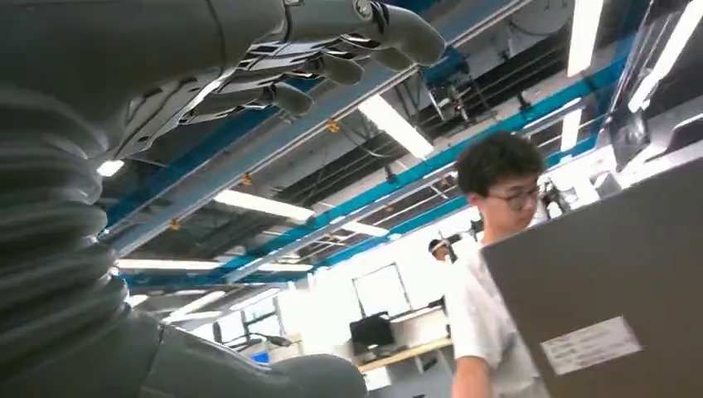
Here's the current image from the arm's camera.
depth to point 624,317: 27 centimeters
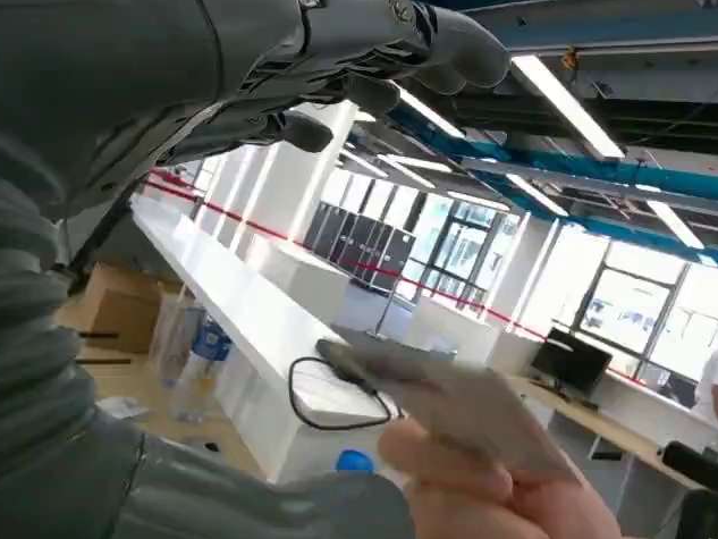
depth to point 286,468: 40 centimeters
